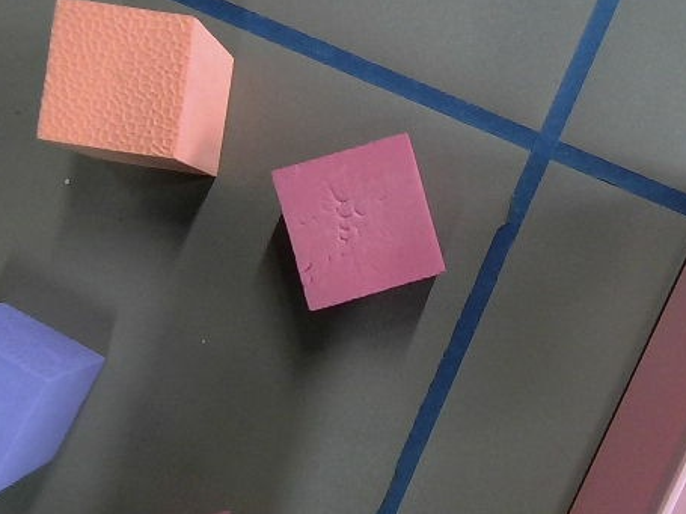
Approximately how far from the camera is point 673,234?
0.335m

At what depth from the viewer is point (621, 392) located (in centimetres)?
33.9

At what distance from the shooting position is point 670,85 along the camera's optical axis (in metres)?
0.335

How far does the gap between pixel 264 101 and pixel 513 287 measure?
0.510 ft

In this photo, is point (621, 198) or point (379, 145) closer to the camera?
point (379, 145)

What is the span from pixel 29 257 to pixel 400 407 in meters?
0.203

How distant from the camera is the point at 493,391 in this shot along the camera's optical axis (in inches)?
13.56

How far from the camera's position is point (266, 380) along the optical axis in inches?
13.98

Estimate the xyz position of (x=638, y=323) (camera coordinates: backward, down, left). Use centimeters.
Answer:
(-33.7, 3.3, -14.7)

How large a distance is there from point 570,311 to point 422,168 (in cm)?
10.3

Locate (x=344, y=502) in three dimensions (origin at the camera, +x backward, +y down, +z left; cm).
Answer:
(-35.2, 12.5, -0.1)

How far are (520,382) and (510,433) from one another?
1.04 inches

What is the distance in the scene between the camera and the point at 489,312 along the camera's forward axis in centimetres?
34.4

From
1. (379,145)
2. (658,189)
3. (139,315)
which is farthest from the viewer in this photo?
(139,315)

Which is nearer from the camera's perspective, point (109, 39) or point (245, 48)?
point (109, 39)

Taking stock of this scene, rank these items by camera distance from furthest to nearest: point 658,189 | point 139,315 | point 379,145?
point 139,315
point 658,189
point 379,145

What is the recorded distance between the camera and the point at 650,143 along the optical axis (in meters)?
0.336

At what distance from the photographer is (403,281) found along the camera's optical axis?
0.290m

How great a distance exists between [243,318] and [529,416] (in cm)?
15.3

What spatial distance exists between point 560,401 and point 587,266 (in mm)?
69

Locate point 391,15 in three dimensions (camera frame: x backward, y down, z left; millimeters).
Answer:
(-347, -120, -24)

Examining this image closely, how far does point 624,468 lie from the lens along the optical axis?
11.57 inches

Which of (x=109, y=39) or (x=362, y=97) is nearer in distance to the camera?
(x=109, y=39)
